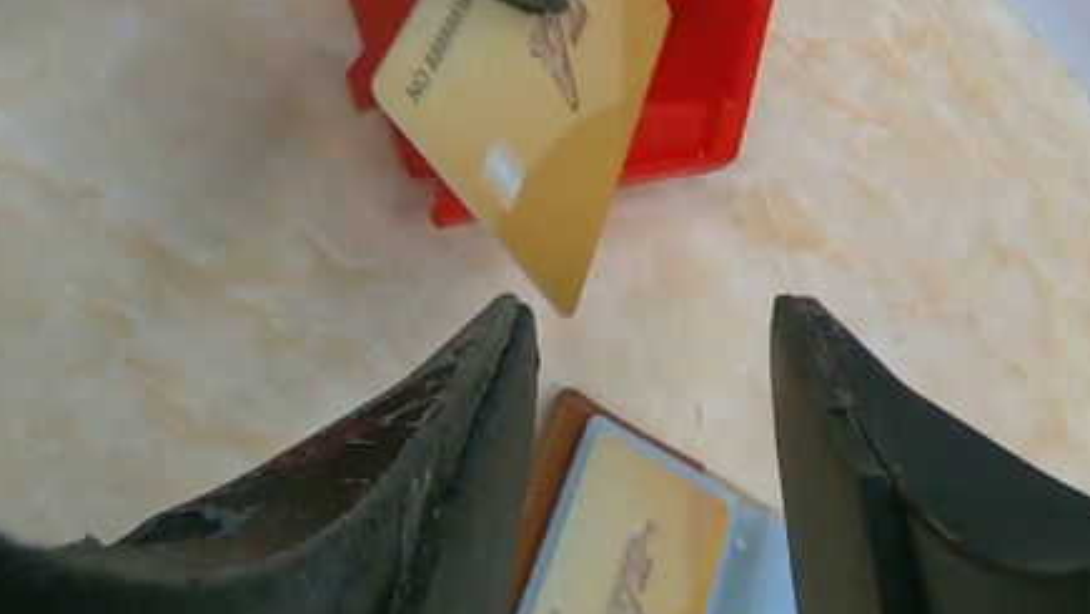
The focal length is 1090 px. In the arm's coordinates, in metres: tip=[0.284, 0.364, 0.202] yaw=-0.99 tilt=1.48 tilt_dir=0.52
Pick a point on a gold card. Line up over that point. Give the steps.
Gold card: at (512, 88)
Spot straight below the gripper: (281, 579)
Offset right in the picture ≈ -0.018 m (as if seen from straight overhead; perspective puts the point's pixel right of the landing spot)
Offset up in the picture ≈ 0.043 m
Picture right, in the arm's axes = (cos(yaw), sin(yaw)) = (cos(-0.99), sin(-0.99)) = (0.549, -0.836)
Picture up, in the arm's axes = (-sin(yaw), cos(yaw)) = (0.836, 0.549)
Move = offset right × picture right + offset up × picture up = -0.018 × (0.549, -0.836) + 0.043 × (0.836, 0.549) = (0.026, 0.039) m
Goal = tip + move = (0.284, 0.364) + (0.026, 0.039) = (0.310, 0.403) m
Distance to move = √(0.026² + 0.039²) = 0.047 m
Lined up before the move (within 0.02 m)? 0.047 ≥ 0.02, so no
